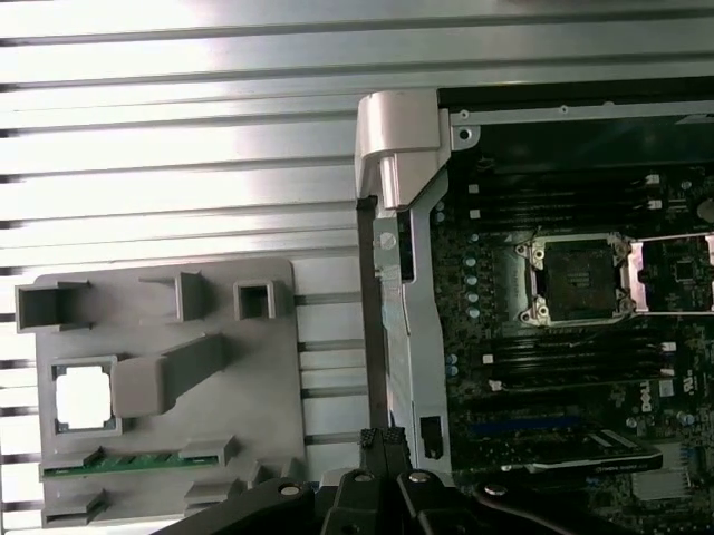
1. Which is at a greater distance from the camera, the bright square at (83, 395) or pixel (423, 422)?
The bright square at (83, 395) lies farther out.
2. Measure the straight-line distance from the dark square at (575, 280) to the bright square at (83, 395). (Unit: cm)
Straight line: 41.0 cm.
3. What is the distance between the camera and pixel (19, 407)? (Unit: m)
Somewhere near 0.374 m.
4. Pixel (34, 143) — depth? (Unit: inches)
It's 14.9 in away.
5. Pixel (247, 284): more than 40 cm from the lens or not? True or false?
false
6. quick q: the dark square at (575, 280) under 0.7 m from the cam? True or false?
true
